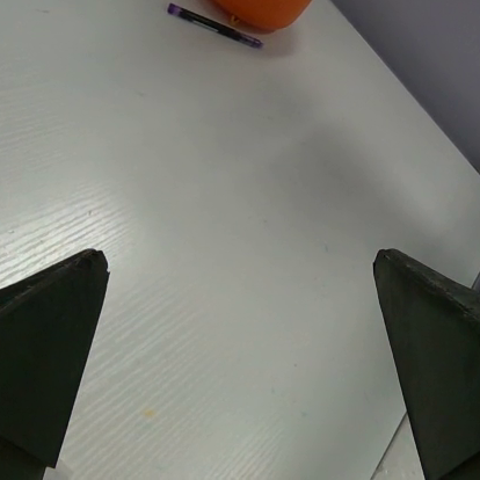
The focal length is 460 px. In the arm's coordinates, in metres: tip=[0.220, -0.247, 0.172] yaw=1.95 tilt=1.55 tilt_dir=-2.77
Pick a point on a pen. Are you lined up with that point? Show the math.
Pen: pixel (173, 9)
Where the gripper would land if lowered straight down: (111, 385)
Error right in the image ≈ -0.015 m (measured parallel to the ground, though from here the point appears right of the landing spot)
Error up in the image ≈ 0.371 m
Image right, in the arm's axes = (cos(yaw), sin(yaw)) = (cos(1.95), sin(1.95)) = (-0.370, 0.929)
Image up, in the arm's axes = (-sin(yaw), cos(yaw)) = (-0.929, -0.370)
Move = error right × image right + error up × image up = -0.015 × (-0.370, 0.929) + 0.371 × (-0.929, -0.370) = (-0.339, -0.151) m
Target = tip + move = (0.220, -0.247) + (-0.339, -0.151) = (-0.119, -0.398) m
Length of the move = √((-0.339)² + (-0.151)²) = 0.371 m
Lined up (within 0.02 m)? 0.371 ≥ 0.02, so no
